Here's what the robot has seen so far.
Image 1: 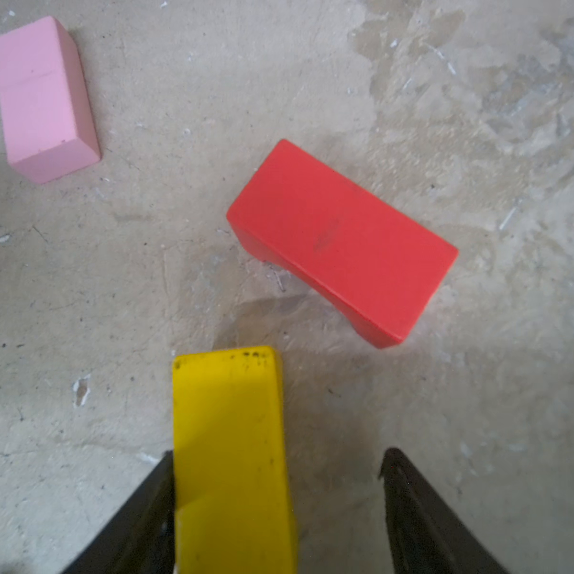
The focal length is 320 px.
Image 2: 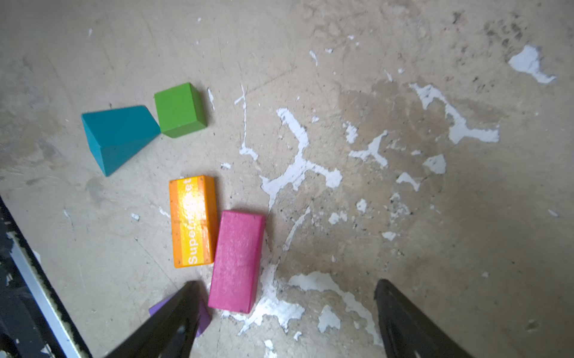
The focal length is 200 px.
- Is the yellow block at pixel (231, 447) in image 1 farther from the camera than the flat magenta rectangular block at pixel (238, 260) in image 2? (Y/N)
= N
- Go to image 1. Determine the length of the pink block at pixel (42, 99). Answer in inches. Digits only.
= 2.5
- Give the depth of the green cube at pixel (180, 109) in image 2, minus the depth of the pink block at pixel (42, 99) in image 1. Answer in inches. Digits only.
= 0.9
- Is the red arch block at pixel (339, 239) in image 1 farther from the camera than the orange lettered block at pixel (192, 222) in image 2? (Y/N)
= N
